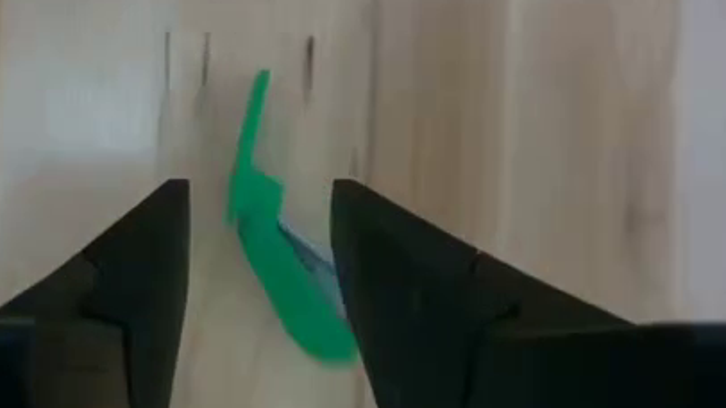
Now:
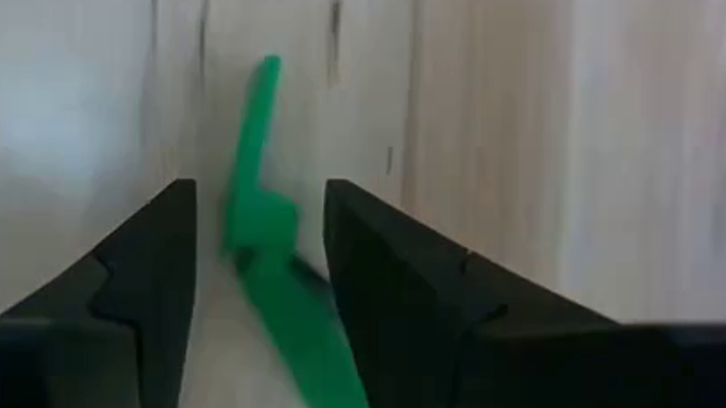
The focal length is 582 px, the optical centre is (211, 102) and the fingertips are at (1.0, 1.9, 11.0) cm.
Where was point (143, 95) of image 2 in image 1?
[160, 112]
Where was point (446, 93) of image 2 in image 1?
[400, 106]
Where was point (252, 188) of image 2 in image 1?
[248, 167]
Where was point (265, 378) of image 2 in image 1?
[259, 318]
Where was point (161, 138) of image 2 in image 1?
[174, 143]
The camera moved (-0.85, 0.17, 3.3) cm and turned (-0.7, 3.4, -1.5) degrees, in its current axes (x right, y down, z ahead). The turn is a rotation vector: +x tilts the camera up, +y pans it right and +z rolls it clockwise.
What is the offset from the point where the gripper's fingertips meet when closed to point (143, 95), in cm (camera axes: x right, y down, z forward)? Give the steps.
In image 1: (160, 112)
Lens distortion: small
Corrected for the turn = (160, 112) rotated by (0.7, -3.4, 1.5) degrees = (125, 103)
Shift in x = 125 − 143 = -18 px
Pixels from centre = 125 − 211 = -86 px
Depth = (focal length × move right − pixels from centre × move ahead) / shift = (582 × (-0.85) − (-86) × 3.3) / (-18) = (-494.7 − (-283.8)) / (-18) = -210.9 / (-18) = 11.7 cm
Right of the camera = (x − centre x) × depth / focal length = (143 − 211) × 11.7 / 582 = -1.4 cm
Down from the camera = (y − centre y) × depth / focal length = (95 − 102) × 11.7 / 582 = -0.1 cm
From the fingertips = (right, down, depth) − fingertips = (-1.4, -0.1, 11.7) − (1.0, 1.9, 11.0) = (-2.4, -2.0, 0.7) cm
Between the fingers? maybe
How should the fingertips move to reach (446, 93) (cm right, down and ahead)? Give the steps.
In image 1: (400, 106)
Lens distortion: small
Corrected for the turn = (400, 106) rotated by (0.7, -3.4, 1.5) degrees = (362, 103)
Shift in x = 362 − 446 = -84 px
Pixels from centre = 362 − 211 = 151 px
Depth = (focal length × move right − pixels from centre × move ahead) / shift = (582 × (-0.85) − 151 × 3.3) / (-84) = (-494.7 − 498.3) / (-84) = -993 / (-84) = 11.8 cm
Right of the camera = (x − centre x) × depth / focal length = (446 − 211) × 11.8 / 582 = 4.8 cm
Down from the camera = (y − centre y) × depth / focal length = (93 − 102) × 11.8 / 582 = -0.2 cm
From the fingertips = (right, down, depth) − fingertips = (4.8, -0.2, 11.8) − (1.0, 1.9, 11.0) = (3.8, -2.1, 0.8) cm
Between the fingers? no
